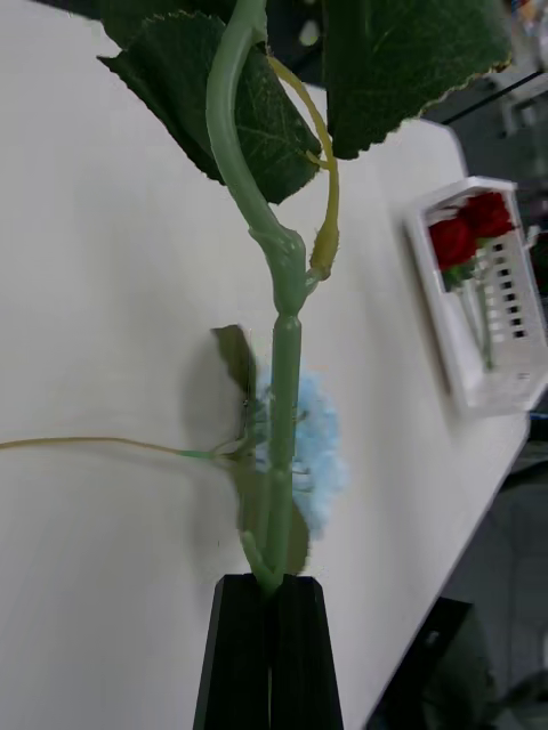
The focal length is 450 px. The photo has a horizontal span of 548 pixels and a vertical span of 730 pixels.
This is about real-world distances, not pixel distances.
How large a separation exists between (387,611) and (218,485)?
309 mm

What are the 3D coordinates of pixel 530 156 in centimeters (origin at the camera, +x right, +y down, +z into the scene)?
(246.7, -199.5, 422.5)

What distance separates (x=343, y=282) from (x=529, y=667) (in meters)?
3.339

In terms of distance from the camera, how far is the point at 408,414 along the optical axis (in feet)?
2.124

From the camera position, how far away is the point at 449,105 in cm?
315.2

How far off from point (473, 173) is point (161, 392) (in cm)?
364.4

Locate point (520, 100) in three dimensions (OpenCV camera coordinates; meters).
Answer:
(2.248, -2.401, 4.007)

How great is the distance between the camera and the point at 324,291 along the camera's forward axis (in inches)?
21.53

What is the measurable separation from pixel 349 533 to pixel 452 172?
815 mm

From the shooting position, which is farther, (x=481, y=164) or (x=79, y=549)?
(x=481, y=164)

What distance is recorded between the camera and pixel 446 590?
219.0 centimetres

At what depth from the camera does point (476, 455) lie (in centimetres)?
80.5

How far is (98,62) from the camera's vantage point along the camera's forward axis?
365mm

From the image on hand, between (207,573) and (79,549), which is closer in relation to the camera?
(79,549)

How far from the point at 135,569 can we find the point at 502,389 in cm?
70.3

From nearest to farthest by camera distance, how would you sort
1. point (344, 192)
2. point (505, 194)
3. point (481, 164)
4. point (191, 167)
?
point (191, 167) < point (344, 192) < point (505, 194) < point (481, 164)

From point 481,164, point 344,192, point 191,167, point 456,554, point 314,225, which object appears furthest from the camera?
point 481,164

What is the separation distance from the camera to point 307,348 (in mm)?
506

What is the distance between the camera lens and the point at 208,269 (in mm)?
418

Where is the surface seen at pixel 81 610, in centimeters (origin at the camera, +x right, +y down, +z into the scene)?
(-12.5, 16.2, 29.2)

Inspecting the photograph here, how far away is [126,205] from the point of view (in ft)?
1.196

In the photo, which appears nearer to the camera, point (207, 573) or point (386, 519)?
point (207, 573)

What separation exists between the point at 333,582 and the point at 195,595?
182mm
